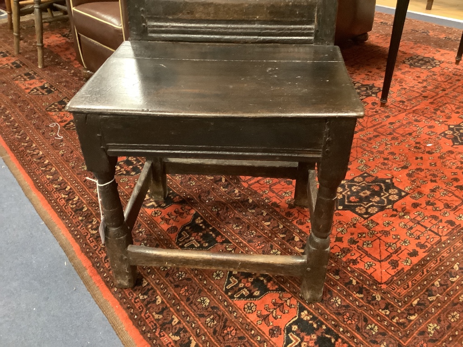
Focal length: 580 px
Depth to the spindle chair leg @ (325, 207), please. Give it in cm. 124.3 cm
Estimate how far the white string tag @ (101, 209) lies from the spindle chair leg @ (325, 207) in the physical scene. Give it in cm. 50.8 cm
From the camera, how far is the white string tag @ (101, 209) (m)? 1.335 m
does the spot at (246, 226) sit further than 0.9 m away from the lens yes
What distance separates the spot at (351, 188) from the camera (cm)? 175.6 cm
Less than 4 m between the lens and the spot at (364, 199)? yes
